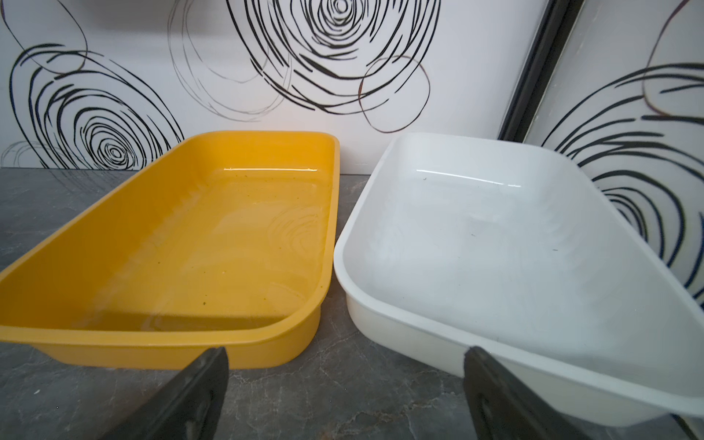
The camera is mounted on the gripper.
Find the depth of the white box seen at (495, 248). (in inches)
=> 12.3
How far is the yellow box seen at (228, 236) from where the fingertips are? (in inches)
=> 10.8
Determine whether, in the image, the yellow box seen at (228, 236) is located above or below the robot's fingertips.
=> above
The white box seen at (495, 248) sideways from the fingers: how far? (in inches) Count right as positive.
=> +7.5
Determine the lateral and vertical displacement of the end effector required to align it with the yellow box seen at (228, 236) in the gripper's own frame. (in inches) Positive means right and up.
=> -6.1, -3.0
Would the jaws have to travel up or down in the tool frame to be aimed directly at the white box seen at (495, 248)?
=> down
